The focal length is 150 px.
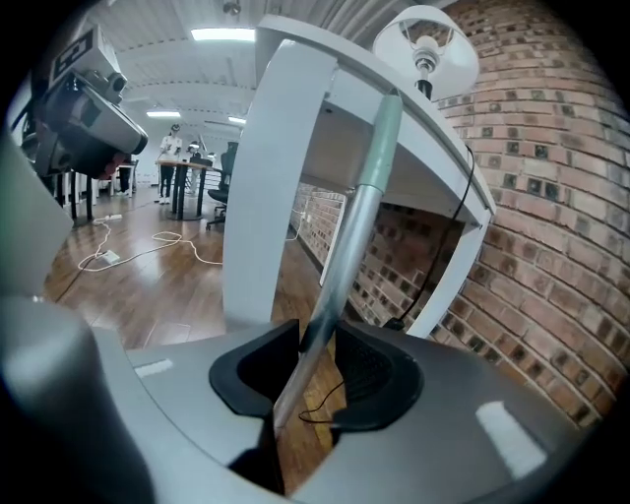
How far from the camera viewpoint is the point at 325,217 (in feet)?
4.488

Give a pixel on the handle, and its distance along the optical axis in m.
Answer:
(355, 201), 0.094 m

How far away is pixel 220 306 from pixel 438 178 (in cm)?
91.3

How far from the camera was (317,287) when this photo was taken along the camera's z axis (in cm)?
108.5

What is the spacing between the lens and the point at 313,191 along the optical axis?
1.769 meters

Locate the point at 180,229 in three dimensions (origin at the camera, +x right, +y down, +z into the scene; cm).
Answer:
(-152.8, -21.5, 130.9)

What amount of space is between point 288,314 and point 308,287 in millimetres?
318

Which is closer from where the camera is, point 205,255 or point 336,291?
point 336,291

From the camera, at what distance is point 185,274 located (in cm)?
76.1

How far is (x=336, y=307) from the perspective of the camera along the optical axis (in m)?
0.094

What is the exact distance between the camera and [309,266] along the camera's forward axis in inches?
55.48

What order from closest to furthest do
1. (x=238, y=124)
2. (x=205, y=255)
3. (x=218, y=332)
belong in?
(x=218, y=332) → (x=205, y=255) → (x=238, y=124)

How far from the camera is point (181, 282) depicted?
69.0 cm

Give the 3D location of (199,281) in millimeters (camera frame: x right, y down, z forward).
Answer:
(-722, 197, 760)

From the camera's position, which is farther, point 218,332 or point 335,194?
point 335,194

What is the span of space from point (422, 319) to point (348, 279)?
18.30 inches

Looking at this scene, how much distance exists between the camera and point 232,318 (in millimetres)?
136

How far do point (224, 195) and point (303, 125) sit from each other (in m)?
1.735
